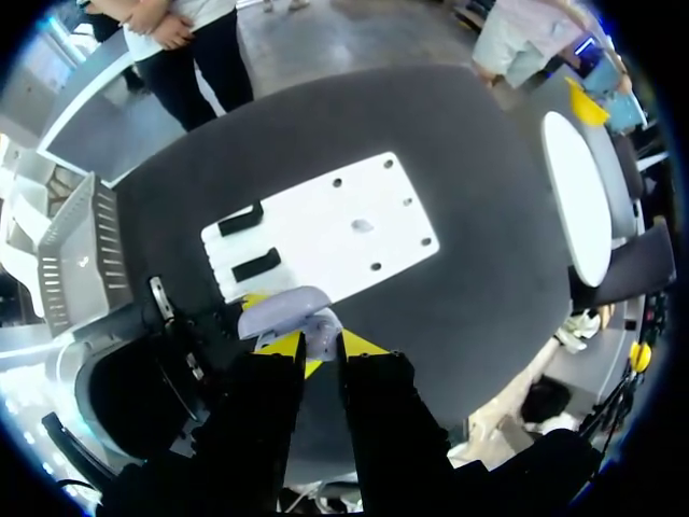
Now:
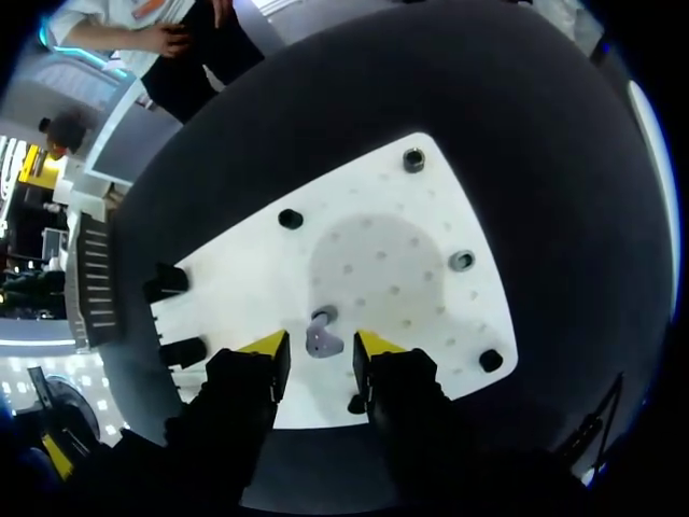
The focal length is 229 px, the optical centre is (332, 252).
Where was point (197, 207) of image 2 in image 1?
[262, 173]
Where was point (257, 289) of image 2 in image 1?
[320, 216]
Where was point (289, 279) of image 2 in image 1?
[338, 210]
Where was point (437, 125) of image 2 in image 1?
[398, 149]
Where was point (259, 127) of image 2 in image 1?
[307, 134]
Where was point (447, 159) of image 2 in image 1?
[401, 165]
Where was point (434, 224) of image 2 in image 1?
[397, 189]
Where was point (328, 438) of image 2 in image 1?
[362, 300]
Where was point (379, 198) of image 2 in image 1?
[376, 178]
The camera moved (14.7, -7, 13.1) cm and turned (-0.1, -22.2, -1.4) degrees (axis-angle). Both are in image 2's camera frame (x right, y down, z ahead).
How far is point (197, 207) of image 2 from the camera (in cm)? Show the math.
Match in image 1: (262, 173)
Lens distortion: too large to triangulate
Estimated depth ≈ 18.0 cm
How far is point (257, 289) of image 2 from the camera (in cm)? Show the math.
Match in image 1: (320, 216)
Lens distortion: small
Without the rotation = (320, 216) rotated by (0.1, 22.2, 1.4) degrees = (413, 214)
Shift in x = 413 − 257 = 156 px
Pixels from centre = 413 − 332 = 81 px
Depth = (focal length × move right − pixels from centre × move ahead) / shift = (229 × 14.7 − 81 × 13.1) / 156 = (3366.3 − 1061.1) / 156 = 2305.2 / 156 = 14.8 cm
